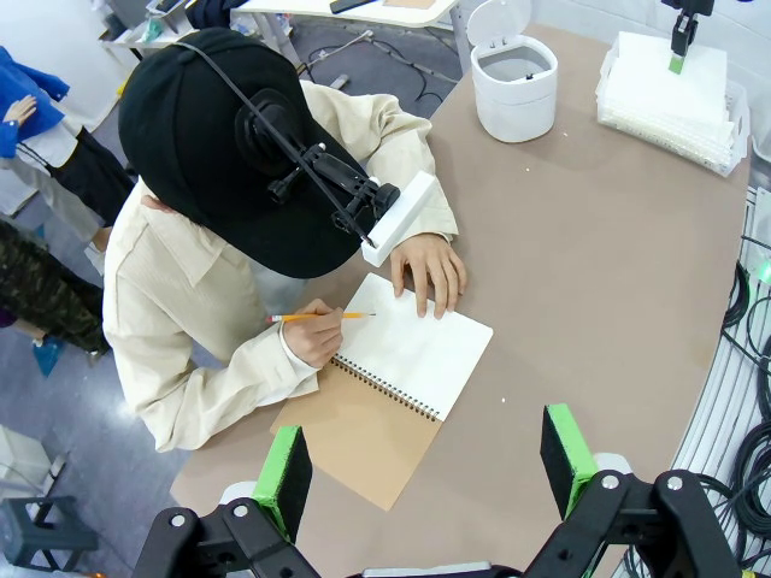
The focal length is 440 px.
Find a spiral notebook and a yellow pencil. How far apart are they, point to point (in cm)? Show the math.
Spiral notebook: pixel (398, 376), depth ≈ 58.8 cm
Yellow pencil: pixel (304, 316), depth ≈ 56.9 cm
Difference across the image ≈ 15.0 cm
Depth difference = 58.8 - 56.9 = 1.9 cm
Straight-line distance = sqrt(difference across the image^2 + depth difference^2) = sqrt(15.0^2 + 1.9^2) = 15.1 cm
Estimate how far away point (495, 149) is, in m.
0.702
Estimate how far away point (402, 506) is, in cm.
51.8
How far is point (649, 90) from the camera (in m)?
0.640
